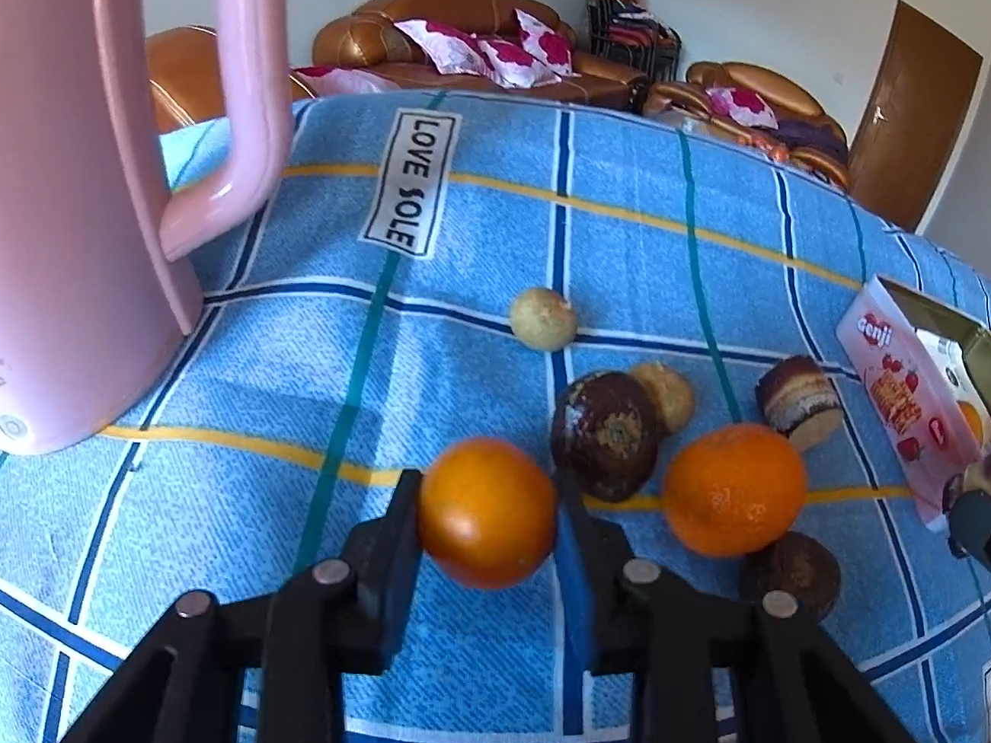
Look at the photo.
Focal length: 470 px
Pretend the robot grabs the dark round fruit at <605, 446> and brings it to the dark cake at <792, 572>. Does the gripper carry it left or right in the frame?
Right

From where the camera sits, is the orange at <487, 514> closer or farther than the layered cake at <800, 403>?
Closer

Direction check: does moving the orange at <487, 514> to the dark cake at <792, 572> mean going left or right in the image?
Right

Considering the gripper fingers open to 2 centimeters, is the orange at <487, 514> too wide to fit between them?
Yes

In the picture, is the layered cake at <800, 403> further left or further right than the orange at <487, 514>?
Right

From the layered cake at <800, 403>, is the dark cake at <792, 572> down or up in the frame?
Down

In the camera image, is the dark round fruit at <605, 446> up or down from the dark cake at <792, 572>?
Up

